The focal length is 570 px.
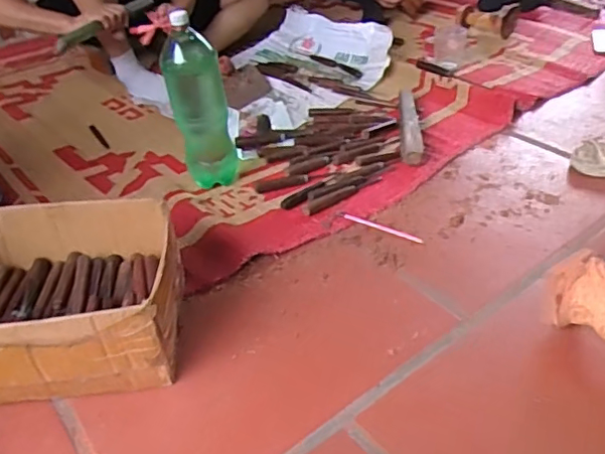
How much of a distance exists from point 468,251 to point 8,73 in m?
2.00

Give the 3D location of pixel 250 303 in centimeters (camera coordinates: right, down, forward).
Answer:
(-8.1, 11.8, 88.3)

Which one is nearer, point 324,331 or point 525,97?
point 324,331

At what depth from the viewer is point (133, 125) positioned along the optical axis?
1523 millimetres

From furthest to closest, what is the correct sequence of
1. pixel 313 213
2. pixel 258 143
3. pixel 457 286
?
pixel 258 143 → pixel 313 213 → pixel 457 286

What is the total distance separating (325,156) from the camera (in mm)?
1242

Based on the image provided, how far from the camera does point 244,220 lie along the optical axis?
1.07 metres

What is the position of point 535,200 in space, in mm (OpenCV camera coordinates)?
(442, -50, 1072)

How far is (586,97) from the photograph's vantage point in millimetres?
1433

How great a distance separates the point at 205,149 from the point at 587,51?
1249mm

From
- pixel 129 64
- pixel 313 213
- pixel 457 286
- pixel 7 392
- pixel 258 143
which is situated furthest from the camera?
pixel 129 64

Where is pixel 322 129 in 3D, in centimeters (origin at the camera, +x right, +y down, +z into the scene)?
(4.8, -23.3, 135.5)

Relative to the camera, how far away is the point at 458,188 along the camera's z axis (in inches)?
44.04

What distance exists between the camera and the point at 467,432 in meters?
0.66

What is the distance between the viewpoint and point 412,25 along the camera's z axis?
205.4 centimetres

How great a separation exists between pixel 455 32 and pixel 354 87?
367 millimetres

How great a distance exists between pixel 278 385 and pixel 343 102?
0.93 m

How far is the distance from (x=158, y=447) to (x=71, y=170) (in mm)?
900

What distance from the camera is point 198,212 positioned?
3.587 ft

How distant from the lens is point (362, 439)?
679 millimetres

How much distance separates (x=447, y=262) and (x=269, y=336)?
33.0cm

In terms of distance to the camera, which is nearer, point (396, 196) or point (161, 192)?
point (396, 196)

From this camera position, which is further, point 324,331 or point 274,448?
point 324,331
